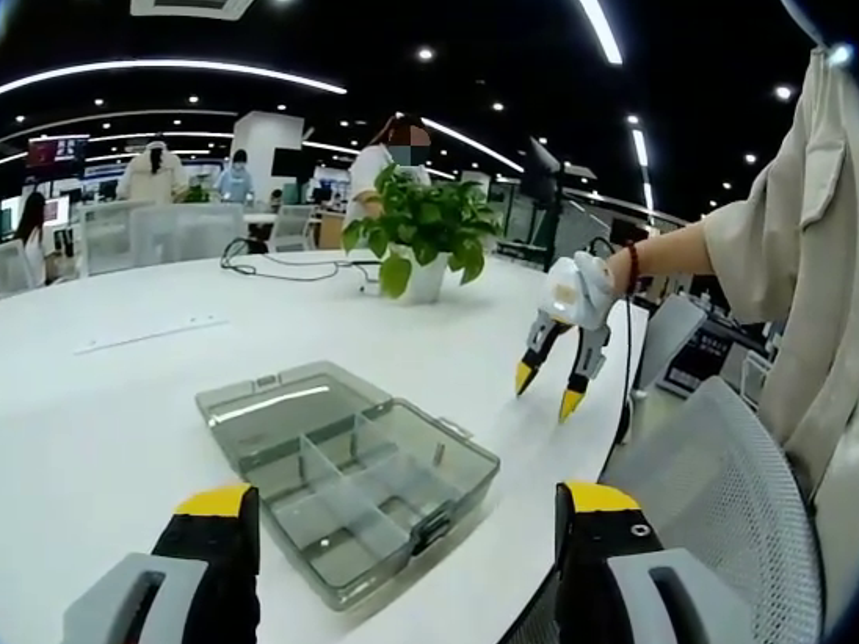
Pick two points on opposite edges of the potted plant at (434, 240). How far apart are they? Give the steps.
True size ~ 29.4 cm
Edge pixels: (354, 222), (484, 252)
Size in pixels = sqrt((484 - 354)**2 + (252 - 222)**2) = 133 px
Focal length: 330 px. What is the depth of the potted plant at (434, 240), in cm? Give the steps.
Depth = focal length * true size / size in pixels = 330 * 29.4 / 133 = 72.9 cm
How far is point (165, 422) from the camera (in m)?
0.27
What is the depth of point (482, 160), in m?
5.27
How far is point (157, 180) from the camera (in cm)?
152.4
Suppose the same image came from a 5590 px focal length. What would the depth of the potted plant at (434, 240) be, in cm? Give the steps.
Depth = focal length * true size / size in pixels = 5590 * 29.4 / 133 = 1235.7 cm
